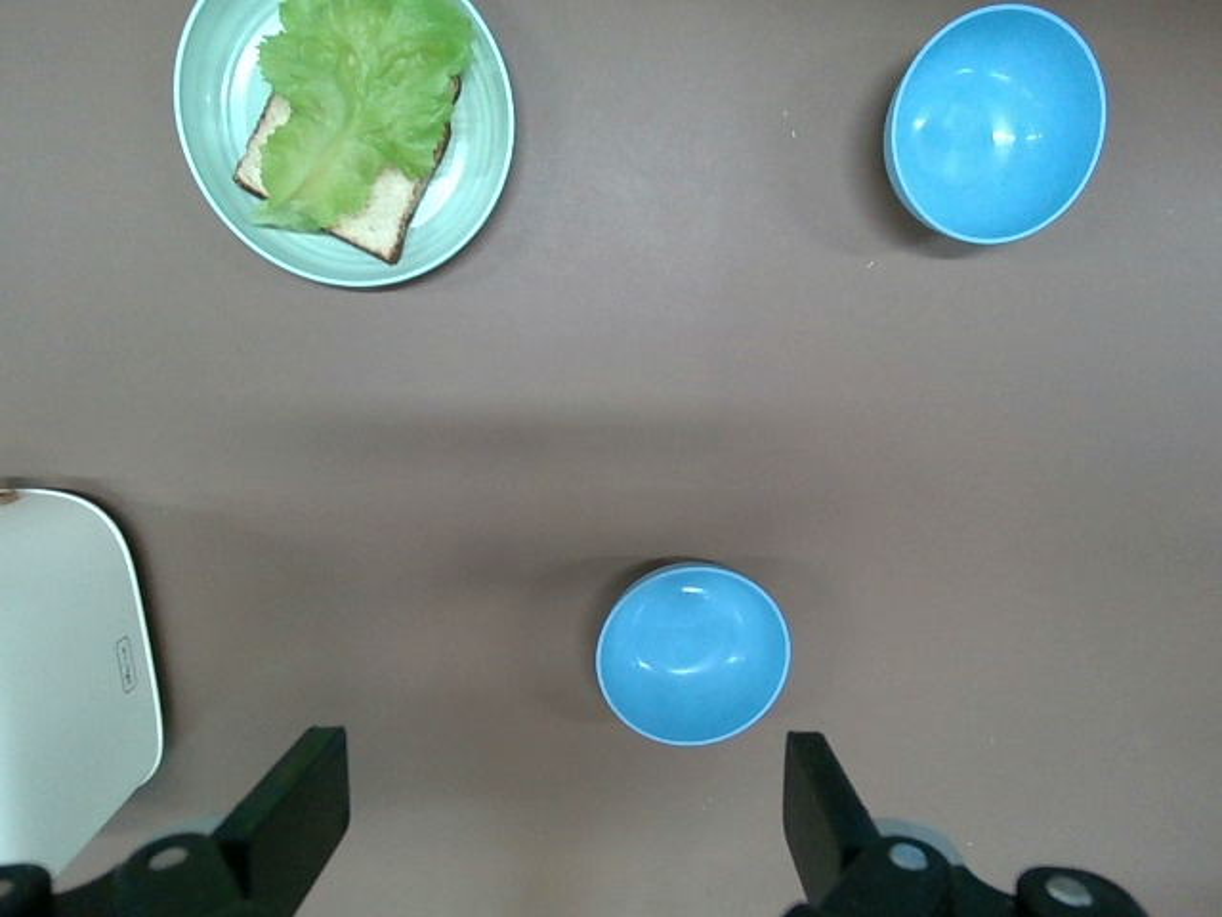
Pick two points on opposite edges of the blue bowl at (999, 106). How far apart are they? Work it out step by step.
True size ≈ 13.4 cm
Edges: (903, 76), (1092, 171)
Apparent size = √((1092 - 903)² + (171 - 76)²) = 212 px
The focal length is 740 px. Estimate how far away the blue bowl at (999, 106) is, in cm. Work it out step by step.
Distance = focal length · true size / apparent size = 740 · 13.4 / 212 = 46.8 cm
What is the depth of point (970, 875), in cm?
10.4
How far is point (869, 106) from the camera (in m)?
0.485
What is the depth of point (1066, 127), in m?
0.471
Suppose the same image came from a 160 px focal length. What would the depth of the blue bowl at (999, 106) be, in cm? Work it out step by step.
Distance = focal length · true size / apparent size = 160 · 13.4 / 212 = 10.1 cm
